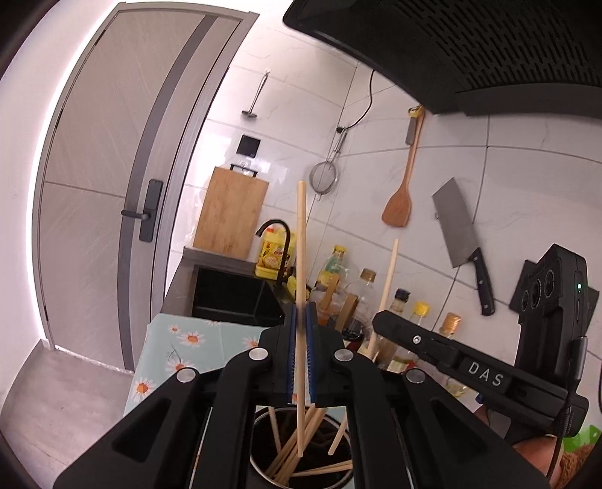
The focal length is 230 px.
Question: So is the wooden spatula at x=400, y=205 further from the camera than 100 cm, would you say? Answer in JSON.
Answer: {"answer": false}

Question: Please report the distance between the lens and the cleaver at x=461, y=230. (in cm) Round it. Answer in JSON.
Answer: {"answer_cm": 39}

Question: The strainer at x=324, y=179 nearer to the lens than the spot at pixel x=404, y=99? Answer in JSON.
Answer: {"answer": false}

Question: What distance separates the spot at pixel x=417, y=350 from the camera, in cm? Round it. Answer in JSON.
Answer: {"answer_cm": 13}

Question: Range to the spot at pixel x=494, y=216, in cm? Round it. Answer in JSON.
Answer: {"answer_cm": 33}

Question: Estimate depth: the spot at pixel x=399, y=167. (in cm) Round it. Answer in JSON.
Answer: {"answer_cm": 60}

